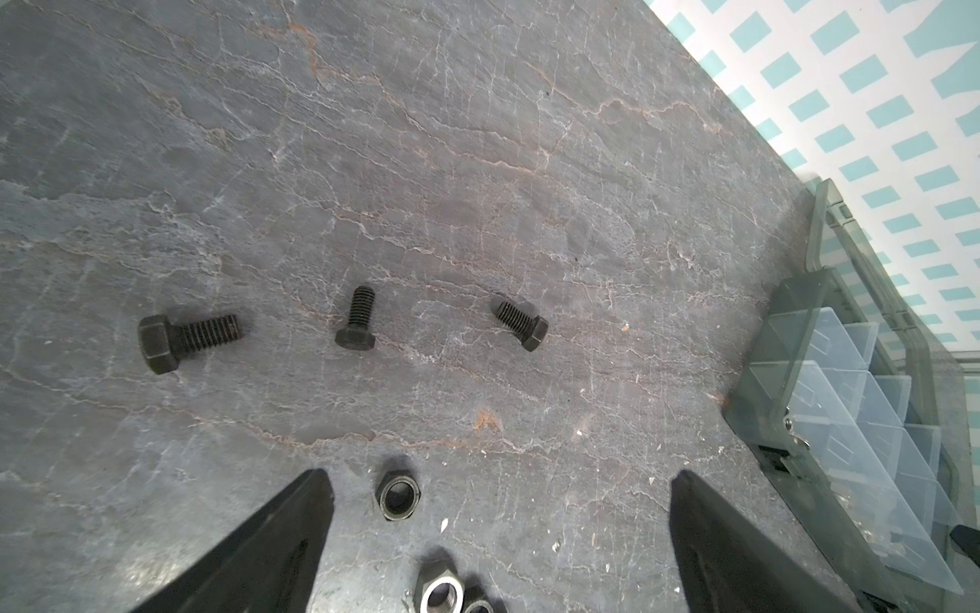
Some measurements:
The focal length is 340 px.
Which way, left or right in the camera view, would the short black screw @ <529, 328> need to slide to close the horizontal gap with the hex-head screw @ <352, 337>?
left
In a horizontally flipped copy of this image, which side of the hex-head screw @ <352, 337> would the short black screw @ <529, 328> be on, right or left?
left
